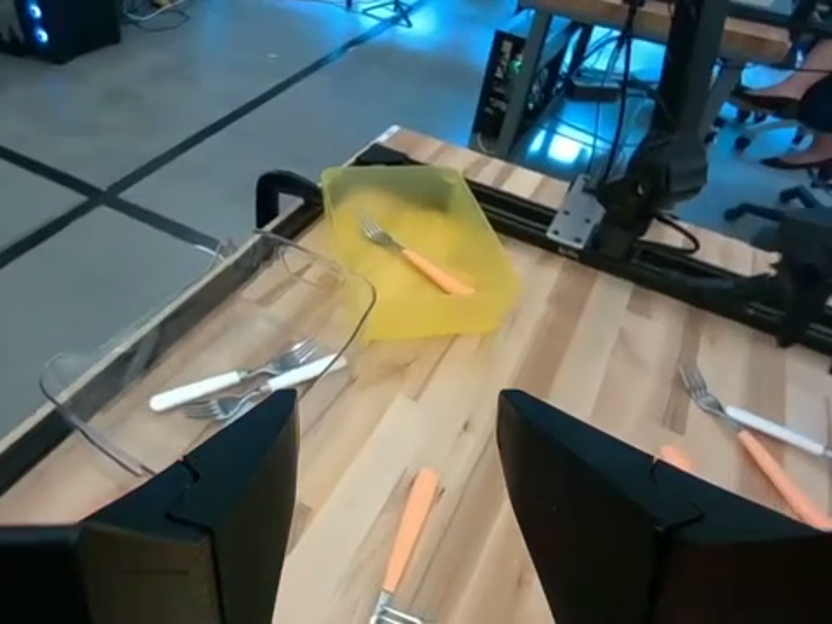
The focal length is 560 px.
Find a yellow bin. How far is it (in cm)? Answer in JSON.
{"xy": [416, 200], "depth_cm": 79.0}
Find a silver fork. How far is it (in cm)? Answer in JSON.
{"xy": [735, 415], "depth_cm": 56.6}
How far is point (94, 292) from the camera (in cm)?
181.2
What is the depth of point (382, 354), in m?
0.597
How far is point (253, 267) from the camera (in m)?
0.673
